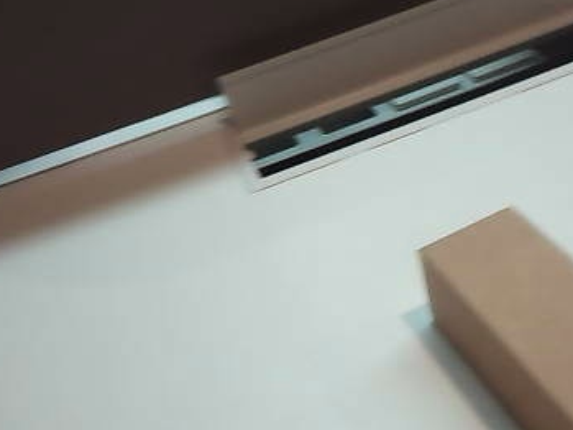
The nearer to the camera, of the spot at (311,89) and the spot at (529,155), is the spot at (529,155).
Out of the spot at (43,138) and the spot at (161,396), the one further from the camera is the spot at (43,138).
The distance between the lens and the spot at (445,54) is 724 mm.
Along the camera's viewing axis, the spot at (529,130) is 600 mm out.
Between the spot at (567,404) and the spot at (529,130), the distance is 324 mm.
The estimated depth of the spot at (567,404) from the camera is 324 mm.
